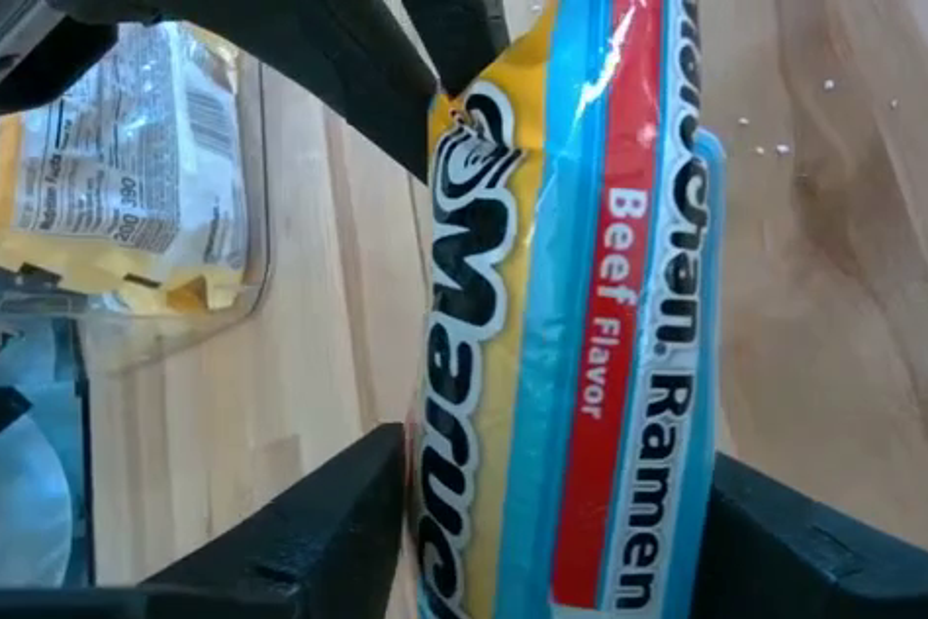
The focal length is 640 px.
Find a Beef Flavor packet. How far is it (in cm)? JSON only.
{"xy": [564, 404], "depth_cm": 6.8}
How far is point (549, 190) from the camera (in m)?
0.07
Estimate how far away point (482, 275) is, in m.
0.07
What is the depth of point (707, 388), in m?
0.07
